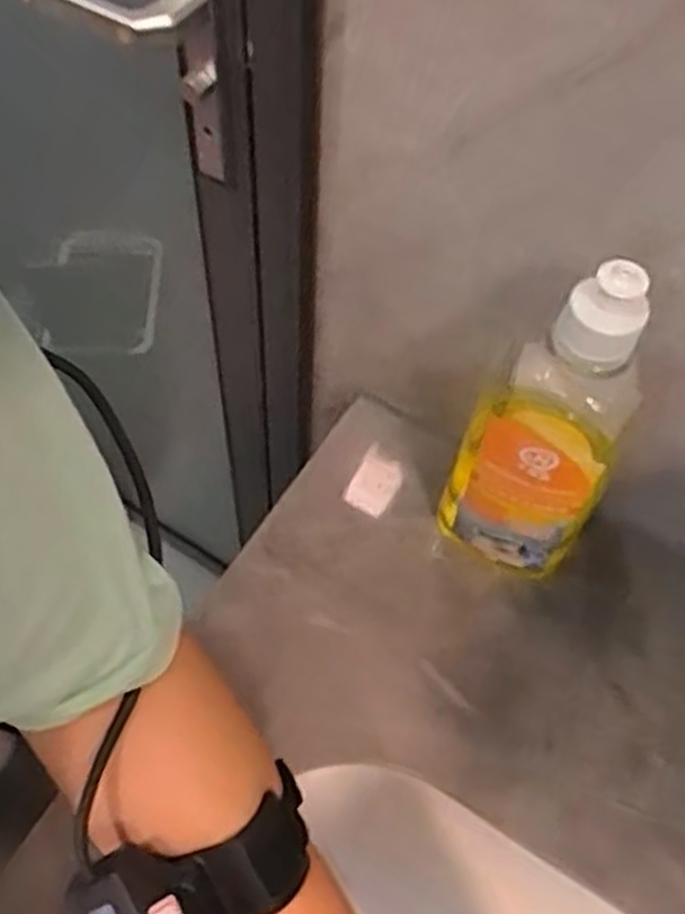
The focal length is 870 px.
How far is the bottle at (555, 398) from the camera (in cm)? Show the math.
Opposite edges: (625, 259), (491, 562)
Actual span: about 15.9 cm
Span in the image = sqrt((625 - 491)^2 + (562 - 259)^2) = 331 px
Depth = focal length * actual span / span in the image = 870 * 15.9 / 331 = 41.8 cm
